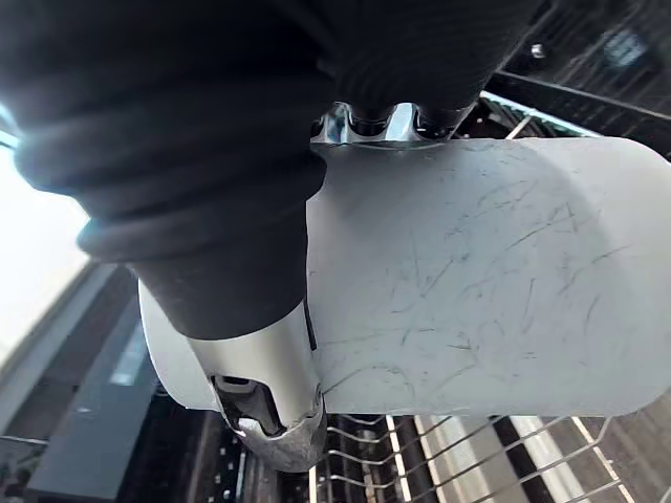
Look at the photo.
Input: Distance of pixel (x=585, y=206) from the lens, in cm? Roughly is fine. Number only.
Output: 9
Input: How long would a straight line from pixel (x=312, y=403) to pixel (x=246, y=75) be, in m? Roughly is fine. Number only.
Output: 0.07
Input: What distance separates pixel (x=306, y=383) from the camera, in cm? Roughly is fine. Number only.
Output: 8
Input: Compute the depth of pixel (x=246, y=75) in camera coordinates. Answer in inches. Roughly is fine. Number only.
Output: 2
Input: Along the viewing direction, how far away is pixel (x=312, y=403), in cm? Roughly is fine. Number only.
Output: 8
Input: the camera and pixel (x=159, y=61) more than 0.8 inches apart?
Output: yes
